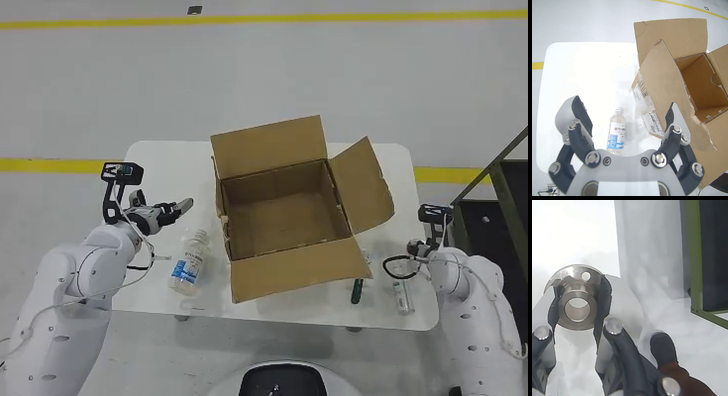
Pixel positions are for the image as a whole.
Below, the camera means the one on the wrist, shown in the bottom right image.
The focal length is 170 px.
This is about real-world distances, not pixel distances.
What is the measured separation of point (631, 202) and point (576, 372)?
2.462 feet

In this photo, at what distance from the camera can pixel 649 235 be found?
2.559ft

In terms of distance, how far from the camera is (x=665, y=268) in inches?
32.28

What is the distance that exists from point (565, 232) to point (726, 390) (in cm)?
115.0

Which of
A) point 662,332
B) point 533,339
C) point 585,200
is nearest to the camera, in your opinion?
point 533,339

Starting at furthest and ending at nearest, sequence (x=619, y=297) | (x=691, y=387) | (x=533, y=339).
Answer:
(x=691, y=387)
(x=619, y=297)
(x=533, y=339)

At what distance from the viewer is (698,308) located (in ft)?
2.390

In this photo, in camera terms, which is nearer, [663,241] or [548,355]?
[548,355]

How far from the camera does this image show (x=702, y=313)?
707 millimetres

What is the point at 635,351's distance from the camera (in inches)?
3.16

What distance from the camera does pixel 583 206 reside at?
0.489 ft

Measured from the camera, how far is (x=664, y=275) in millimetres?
824

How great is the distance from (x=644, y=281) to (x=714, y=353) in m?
0.503

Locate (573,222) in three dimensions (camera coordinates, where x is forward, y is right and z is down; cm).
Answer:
(15.0, -5.2, -7.1)

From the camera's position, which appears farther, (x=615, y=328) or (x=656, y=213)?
(x=656, y=213)

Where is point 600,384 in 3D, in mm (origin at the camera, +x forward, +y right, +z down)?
(189, -32, 96)

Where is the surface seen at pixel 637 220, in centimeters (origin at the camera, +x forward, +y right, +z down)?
(75.8, 3.5, -33.8)

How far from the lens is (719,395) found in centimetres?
100.1

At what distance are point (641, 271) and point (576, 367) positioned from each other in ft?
2.153

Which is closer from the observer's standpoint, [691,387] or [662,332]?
[691,387]

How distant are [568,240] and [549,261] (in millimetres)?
28

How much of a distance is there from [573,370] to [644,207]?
75.7 centimetres

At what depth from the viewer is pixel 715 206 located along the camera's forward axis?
0.682 metres
